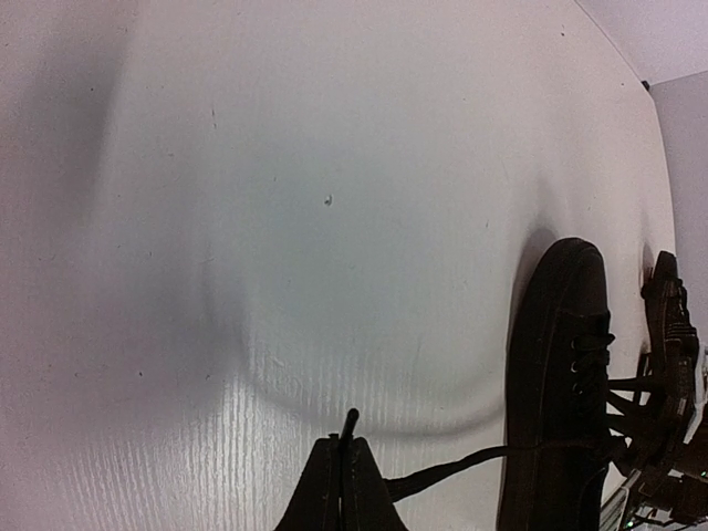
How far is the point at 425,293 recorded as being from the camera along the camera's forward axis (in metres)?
0.190

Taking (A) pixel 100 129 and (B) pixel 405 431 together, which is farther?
(B) pixel 405 431

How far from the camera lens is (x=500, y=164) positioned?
23.0 cm

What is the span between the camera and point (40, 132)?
0.340 feet

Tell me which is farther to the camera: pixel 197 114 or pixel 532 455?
pixel 532 455

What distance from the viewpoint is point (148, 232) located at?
4.95 inches

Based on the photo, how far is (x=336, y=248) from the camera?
16.5 cm

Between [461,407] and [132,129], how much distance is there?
0.713ft

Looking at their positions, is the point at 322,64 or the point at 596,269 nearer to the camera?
the point at 322,64

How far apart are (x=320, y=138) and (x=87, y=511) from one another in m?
0.190

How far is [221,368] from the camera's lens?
137 mm

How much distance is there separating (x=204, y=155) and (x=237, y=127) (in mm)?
19

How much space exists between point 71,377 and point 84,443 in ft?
0.086

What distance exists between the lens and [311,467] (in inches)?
2.97

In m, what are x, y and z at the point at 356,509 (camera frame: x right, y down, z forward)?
(0.002, 0.047, 0.061)

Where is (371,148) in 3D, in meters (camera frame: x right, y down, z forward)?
(0.013, -0.053, 0.178)

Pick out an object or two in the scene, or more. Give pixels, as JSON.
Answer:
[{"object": "thin black lace", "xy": [441, 474]}]

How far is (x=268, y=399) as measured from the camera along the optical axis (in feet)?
0.478
